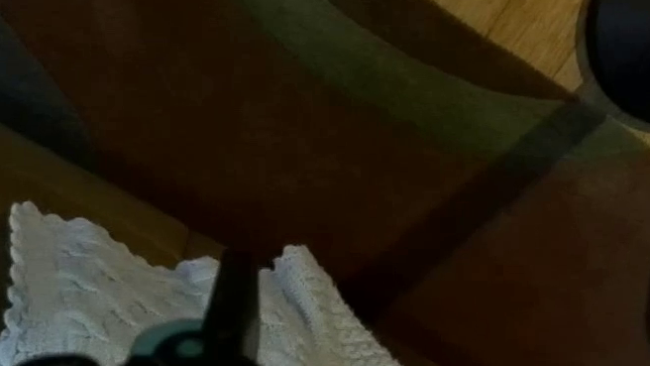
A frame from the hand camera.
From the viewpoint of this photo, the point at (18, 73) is 1.2 m away.
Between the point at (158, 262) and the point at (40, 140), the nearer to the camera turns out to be the point at (158, 262).
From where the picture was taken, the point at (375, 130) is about 1.2 m away.
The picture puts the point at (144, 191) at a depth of 1.2 m.
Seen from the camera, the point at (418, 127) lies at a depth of 1.2 m.
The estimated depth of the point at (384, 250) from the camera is 1.3 m.
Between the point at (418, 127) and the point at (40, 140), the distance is 0.6 m.
